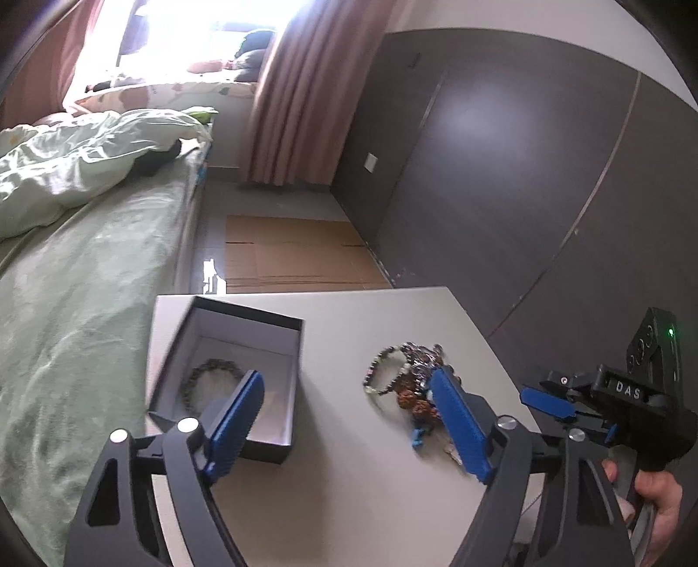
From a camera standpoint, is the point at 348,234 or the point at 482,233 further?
the point at 348,234

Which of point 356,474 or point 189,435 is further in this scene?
point 356,474

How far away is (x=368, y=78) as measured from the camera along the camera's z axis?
1.206 m

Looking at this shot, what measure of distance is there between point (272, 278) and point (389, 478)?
0.910 m

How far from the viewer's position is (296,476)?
18.9 centimetres

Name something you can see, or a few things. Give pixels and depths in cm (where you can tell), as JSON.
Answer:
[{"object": "open dark box", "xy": [236, 375]}, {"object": "dark wardrobe", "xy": [524, 175], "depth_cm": 58.5}, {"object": "white table", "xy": [349, 471], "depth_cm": 20.4}, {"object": "dark beaded bracelet", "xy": [210, 375]}]

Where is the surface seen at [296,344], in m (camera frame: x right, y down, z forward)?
(-0.047, 0.040, 0.234)

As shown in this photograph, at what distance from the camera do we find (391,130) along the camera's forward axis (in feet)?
3.623

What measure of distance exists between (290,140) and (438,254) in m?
1.067

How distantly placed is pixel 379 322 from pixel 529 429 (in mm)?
271

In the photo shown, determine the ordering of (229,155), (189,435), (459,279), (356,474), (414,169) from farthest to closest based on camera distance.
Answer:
(229,155), (414,169), (459,279), (356,474), (189,435)

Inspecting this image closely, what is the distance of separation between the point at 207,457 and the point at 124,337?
25.9cm

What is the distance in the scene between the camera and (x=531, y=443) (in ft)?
0.199

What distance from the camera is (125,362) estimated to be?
20.1 cm

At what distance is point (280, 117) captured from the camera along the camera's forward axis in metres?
1.195

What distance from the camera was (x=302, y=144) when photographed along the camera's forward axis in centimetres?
138.0

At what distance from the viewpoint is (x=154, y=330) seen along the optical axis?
0.233 m

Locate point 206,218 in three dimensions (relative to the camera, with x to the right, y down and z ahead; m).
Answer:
(-0.710, -0.400, 1.157)
